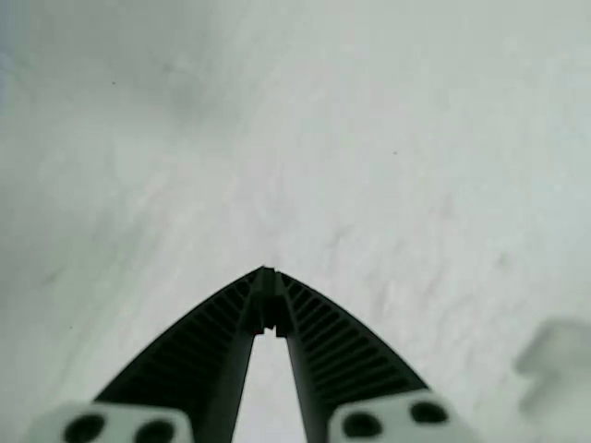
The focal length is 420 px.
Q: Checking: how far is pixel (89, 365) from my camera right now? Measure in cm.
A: Depth: 18.9cm.
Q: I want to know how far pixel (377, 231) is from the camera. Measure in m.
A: Estimated at 0.184m.
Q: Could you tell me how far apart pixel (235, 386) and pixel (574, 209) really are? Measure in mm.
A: Around 172mm.
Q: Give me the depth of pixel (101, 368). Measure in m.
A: I'd estimate 0.190m.
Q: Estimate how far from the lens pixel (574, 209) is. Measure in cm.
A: Pixel (574, 209) sits about 18.9cm away.
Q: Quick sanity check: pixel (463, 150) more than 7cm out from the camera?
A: Yes
